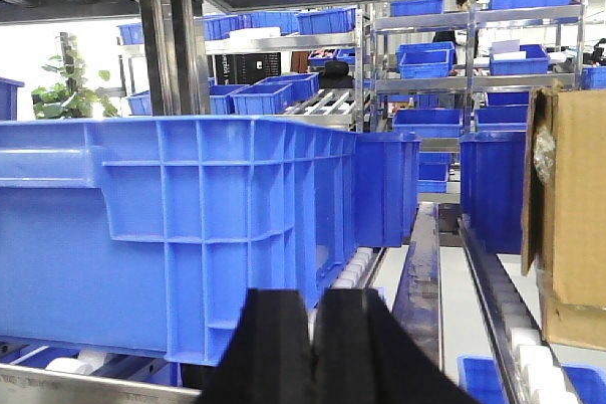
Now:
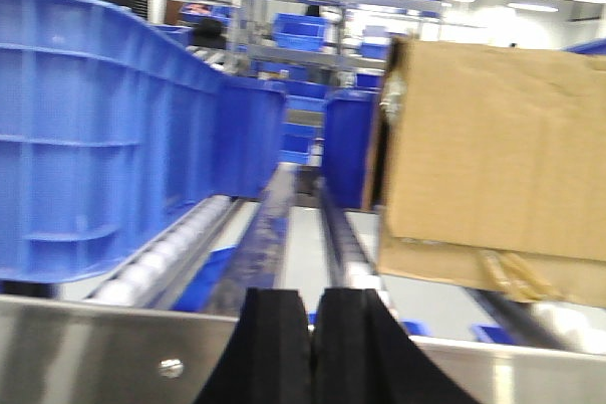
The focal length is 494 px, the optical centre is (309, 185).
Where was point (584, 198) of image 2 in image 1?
out of view
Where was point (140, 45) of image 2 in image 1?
[288, 139]
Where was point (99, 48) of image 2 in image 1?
[258, 154]
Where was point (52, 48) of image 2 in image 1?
[220, 161]
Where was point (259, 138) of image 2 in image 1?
[397, 188]
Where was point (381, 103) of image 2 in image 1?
[531, 160]
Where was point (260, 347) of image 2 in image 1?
on the gripper
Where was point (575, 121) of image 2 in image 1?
out of view
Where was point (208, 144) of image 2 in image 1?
[348, 201]
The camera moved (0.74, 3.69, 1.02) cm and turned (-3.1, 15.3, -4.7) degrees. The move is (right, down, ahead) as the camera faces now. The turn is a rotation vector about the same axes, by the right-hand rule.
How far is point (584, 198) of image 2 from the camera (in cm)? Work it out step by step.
In image 1: out of view, so can't triangulate
Depth: about 39.9 cm
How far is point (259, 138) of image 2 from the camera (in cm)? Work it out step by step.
In image 1: (397, 188)
Lens distortion: small
Corrected for the turn = (397, 188) rotated by (3.1, -15.3, 4.7) degrees = (265, 163)
Parallax in y = 163 - 138 = 25 px
Pixels from centre = 163 - 185 = -22 px
Depth = (focal length * move down - pixels from centre * move ahead) / parallax = (494 * 3.69 - (-22) * 1.02) / 25 = (1822.86 - (-22.44)) / 25 = 1845.3 / 25 = 73.8 cm
